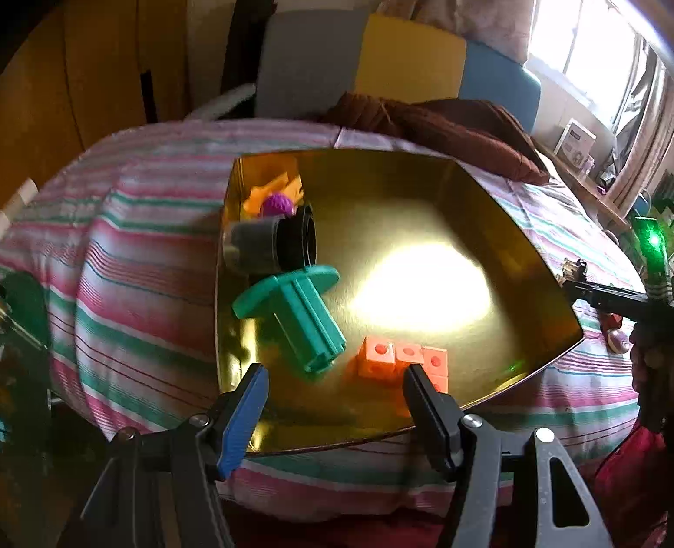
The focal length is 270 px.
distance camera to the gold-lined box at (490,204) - 264 millimeters.
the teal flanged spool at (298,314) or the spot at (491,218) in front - The teal flanged spool at (298,314).
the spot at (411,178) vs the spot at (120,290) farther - The spot at (411,178).
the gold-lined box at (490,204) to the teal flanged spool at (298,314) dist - 251 millimeters.
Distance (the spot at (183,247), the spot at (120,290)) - 79 millimeters.
